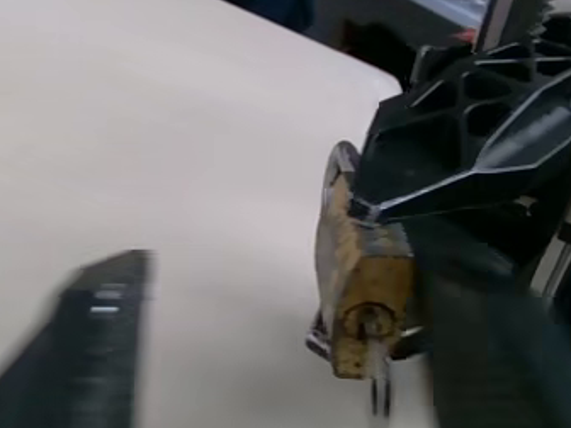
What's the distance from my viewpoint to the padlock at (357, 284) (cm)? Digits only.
9.8
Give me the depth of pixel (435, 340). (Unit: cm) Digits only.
9.2
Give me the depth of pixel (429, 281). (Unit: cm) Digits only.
9.5
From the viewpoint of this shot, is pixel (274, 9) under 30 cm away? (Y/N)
N
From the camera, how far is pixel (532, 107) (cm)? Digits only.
12.5
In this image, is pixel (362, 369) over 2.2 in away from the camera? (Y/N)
Y
